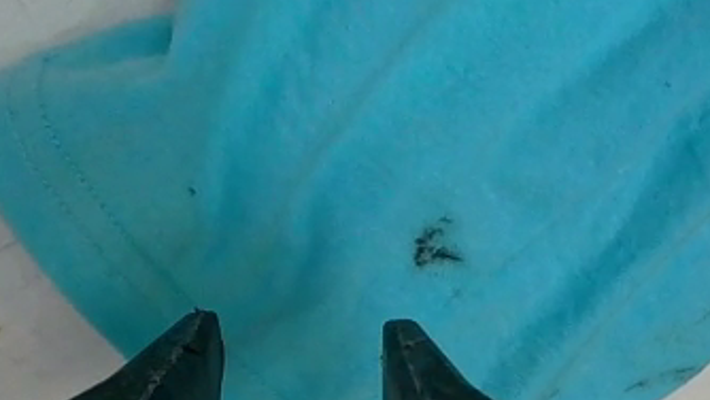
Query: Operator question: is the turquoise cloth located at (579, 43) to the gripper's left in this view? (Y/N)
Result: N
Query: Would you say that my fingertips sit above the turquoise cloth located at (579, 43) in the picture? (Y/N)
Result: N.
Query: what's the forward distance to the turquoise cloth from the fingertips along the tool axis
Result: Looking down the gripper's axis, the fingertips are behind the turquoise cloth by 6.2 cm.
